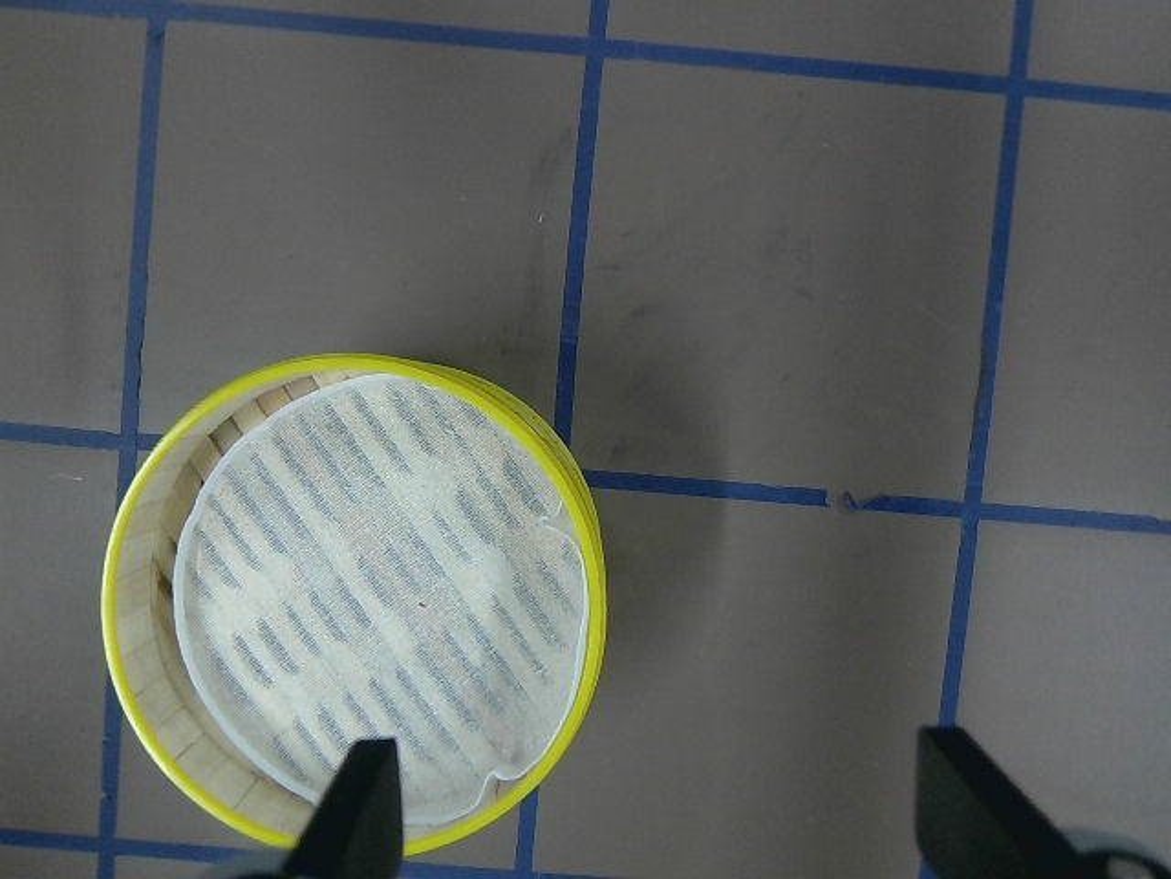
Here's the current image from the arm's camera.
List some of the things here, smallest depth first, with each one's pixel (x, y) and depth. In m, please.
1. round yellow-rimmed basket: [156, 693]; 0.385 m
2. white striped cloth: [379, 555]; 0.400 m

